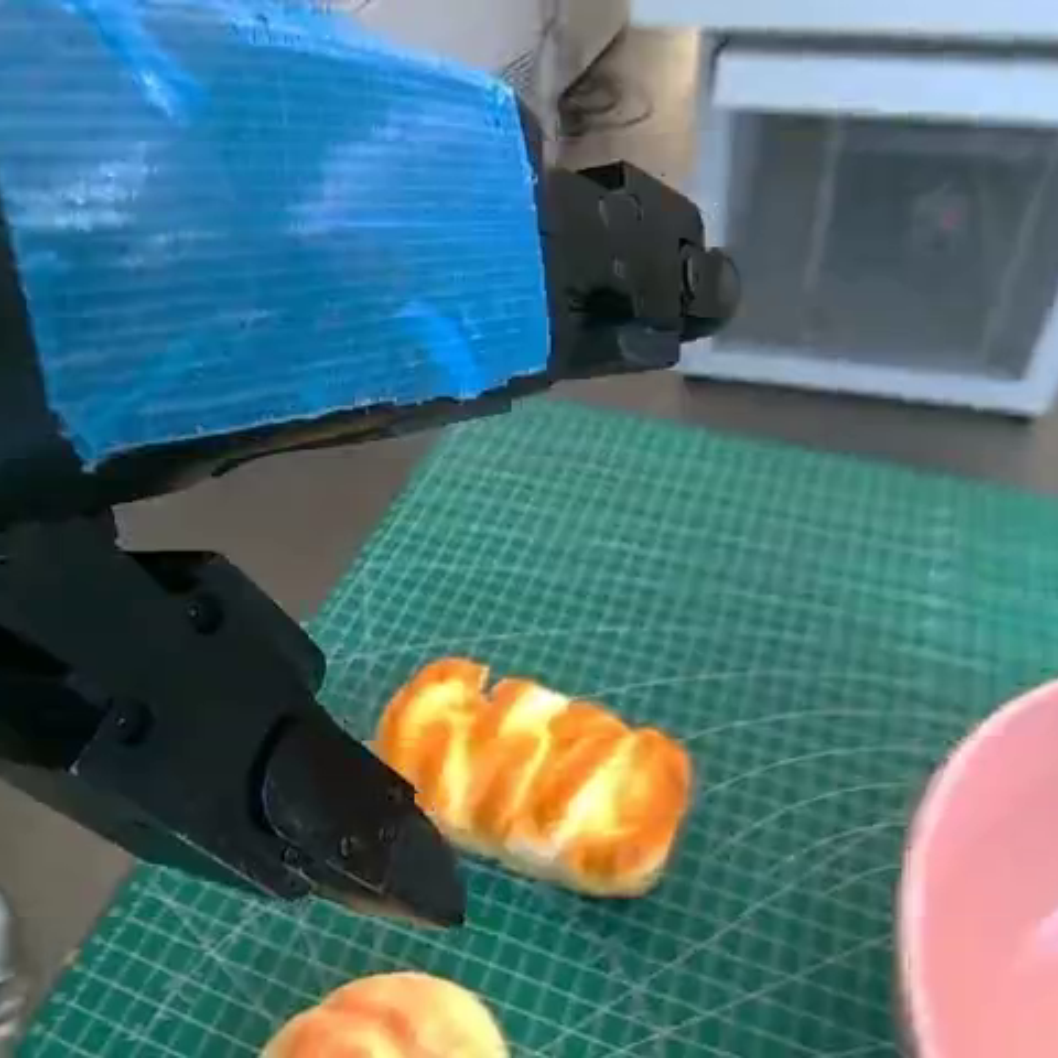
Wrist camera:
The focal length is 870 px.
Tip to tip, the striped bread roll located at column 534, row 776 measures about 4.3 inches.
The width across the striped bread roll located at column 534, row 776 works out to 2.4 inches.
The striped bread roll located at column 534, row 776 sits 11.5 inches from the camera.
